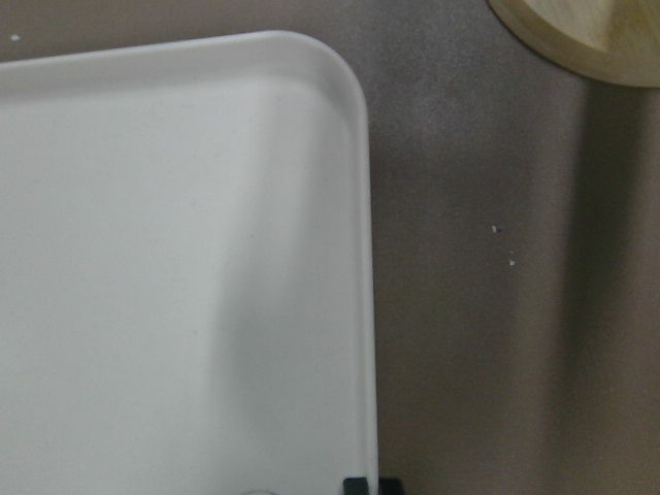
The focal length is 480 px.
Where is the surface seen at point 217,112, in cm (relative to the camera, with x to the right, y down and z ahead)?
(-4.7, -5.5, 19.8)

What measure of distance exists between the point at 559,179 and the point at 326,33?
11.4cm

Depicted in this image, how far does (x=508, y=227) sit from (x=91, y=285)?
0.17 metres

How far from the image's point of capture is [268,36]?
0.617ft

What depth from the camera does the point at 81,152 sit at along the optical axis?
0.664 feet

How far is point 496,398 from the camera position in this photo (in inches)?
7.32

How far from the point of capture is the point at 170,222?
19.8cm

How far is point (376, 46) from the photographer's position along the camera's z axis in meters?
0.20

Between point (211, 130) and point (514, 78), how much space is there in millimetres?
126

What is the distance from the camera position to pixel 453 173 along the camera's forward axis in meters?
0.19

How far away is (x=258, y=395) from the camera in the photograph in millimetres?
192

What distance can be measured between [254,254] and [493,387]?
108 mm

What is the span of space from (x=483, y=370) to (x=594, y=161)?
94 millimetres

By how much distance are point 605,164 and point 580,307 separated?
2.28 inches

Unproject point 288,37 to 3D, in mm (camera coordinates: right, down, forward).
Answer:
(-17, -82, 188)

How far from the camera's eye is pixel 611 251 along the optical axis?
7.34 inches

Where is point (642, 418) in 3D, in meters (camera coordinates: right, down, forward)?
(0.119, 0.066, 0.181)

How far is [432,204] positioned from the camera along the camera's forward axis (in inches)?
7.63
